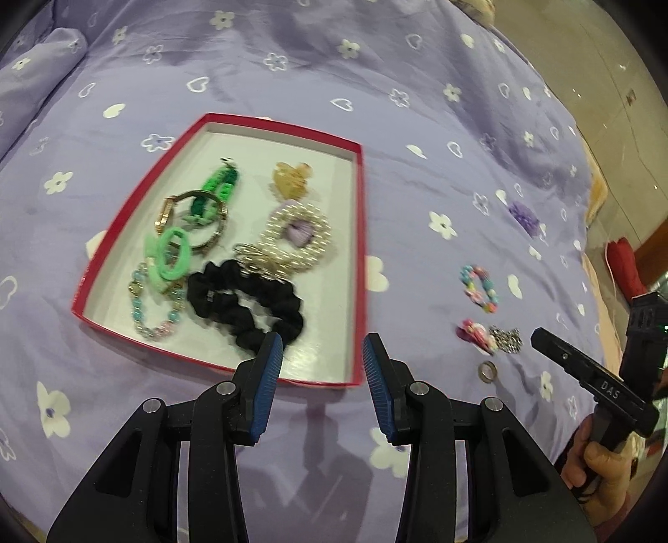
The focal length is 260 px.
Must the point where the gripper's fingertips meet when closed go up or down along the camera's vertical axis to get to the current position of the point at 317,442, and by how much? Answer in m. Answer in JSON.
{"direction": "down", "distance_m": 0.069}

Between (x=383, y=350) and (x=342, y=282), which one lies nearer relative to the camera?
(x=383, y=350)

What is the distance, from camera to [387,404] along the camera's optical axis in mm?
73

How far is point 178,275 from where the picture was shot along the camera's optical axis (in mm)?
169

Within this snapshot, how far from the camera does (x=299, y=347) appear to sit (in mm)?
180

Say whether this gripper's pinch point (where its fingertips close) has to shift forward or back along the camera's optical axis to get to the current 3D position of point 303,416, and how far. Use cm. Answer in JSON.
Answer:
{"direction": "forward", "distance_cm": 2.0}

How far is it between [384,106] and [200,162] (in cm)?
33.9

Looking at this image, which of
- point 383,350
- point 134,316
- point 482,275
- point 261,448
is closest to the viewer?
point 383,350

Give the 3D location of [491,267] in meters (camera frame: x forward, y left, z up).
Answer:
(0.295, -0.227, 0.010)

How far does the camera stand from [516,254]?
1.082ft

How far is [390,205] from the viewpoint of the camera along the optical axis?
0.953 ft

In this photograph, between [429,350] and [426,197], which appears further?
[426,197]

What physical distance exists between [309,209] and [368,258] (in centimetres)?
7.2

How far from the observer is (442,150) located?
403 millimetres

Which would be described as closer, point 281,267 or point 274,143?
point 281,267

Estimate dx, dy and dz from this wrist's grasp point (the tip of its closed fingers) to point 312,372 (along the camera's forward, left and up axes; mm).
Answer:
(42, 7, -33)

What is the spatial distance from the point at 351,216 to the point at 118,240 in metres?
0.226

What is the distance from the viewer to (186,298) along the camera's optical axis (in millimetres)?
173

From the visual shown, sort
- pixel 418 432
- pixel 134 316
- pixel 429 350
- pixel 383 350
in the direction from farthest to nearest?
pixel 429 350, pixel 134 316, pixel 383 350, pixel 418 432

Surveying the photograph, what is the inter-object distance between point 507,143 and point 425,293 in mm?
525

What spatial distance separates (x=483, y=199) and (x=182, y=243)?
0.446 m

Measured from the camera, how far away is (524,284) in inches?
12.09

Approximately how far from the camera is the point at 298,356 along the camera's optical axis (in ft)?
0.577

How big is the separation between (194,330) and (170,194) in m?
0.144

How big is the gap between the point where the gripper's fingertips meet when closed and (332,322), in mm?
67

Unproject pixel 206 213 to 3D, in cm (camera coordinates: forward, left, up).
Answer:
(20.9, 10.3, 5.5)

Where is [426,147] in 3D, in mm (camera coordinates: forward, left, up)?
(384, -180, 222)
